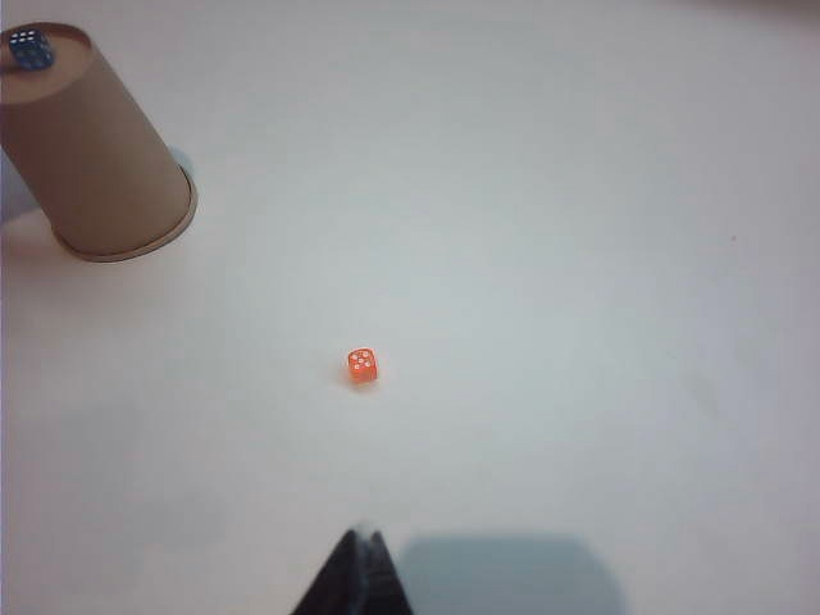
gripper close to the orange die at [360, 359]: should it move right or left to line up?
left

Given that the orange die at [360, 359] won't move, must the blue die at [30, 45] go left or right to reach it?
right

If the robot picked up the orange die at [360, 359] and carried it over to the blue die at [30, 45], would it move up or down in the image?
up

